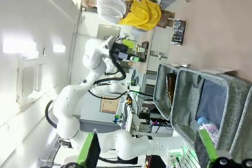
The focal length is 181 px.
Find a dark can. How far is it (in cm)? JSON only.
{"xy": [177, 31], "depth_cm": 88.3}
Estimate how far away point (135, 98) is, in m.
2.703
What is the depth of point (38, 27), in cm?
284.6
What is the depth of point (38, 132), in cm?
346.9
